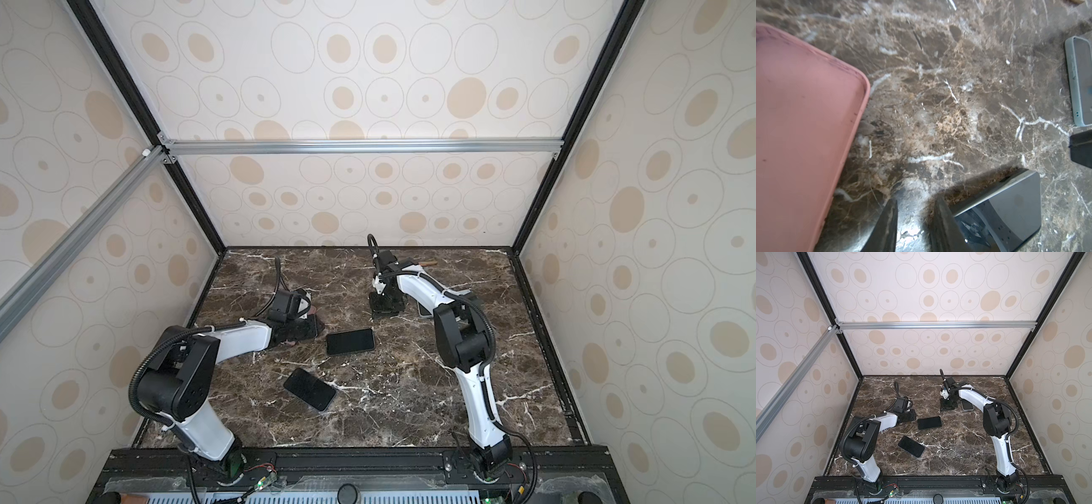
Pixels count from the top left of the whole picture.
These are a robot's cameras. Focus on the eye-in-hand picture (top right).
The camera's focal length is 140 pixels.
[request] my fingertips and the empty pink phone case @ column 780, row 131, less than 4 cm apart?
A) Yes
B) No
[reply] B) No
